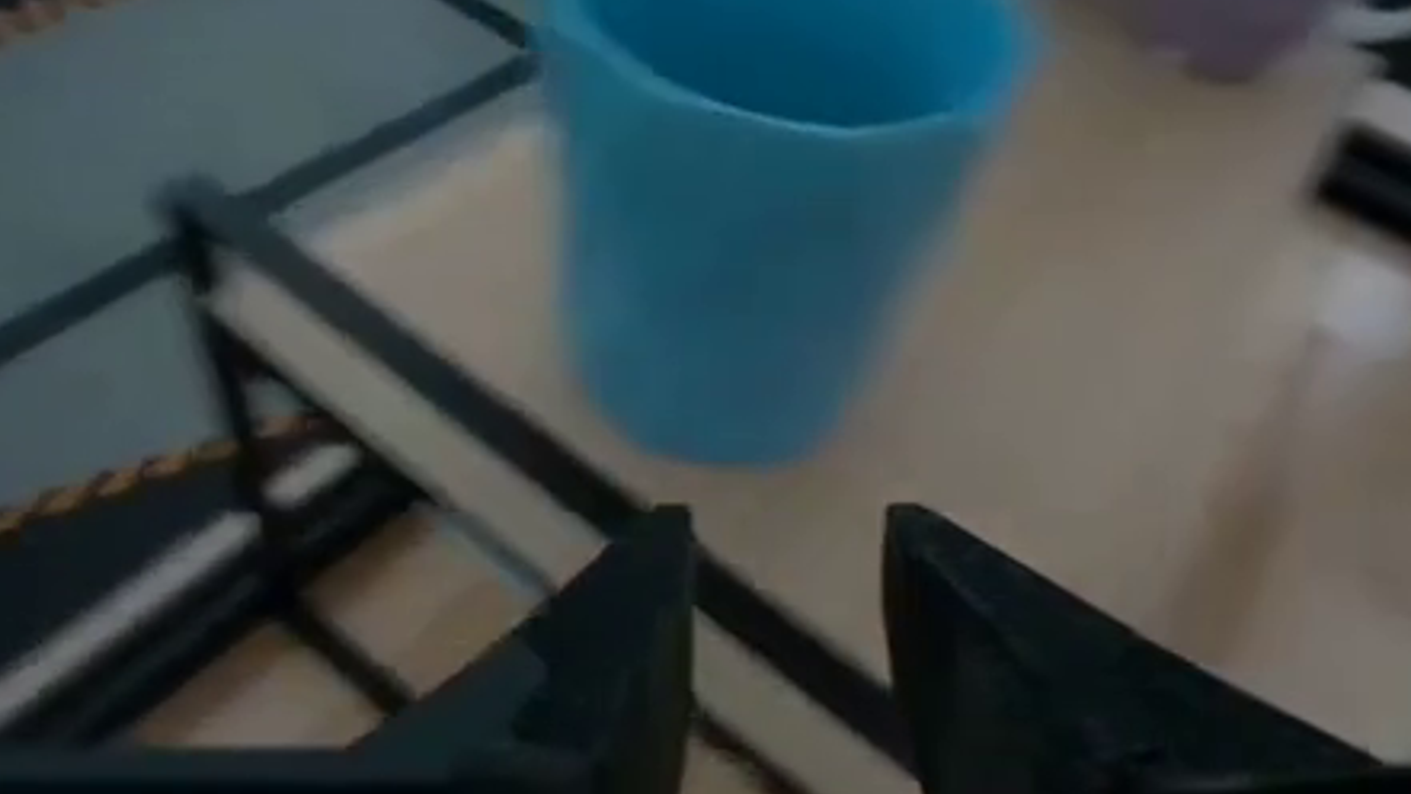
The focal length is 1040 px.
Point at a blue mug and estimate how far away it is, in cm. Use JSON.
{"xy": [785, 46], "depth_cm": 22.6}
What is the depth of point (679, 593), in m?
0.087
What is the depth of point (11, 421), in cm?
134.8
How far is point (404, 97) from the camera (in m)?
1.927
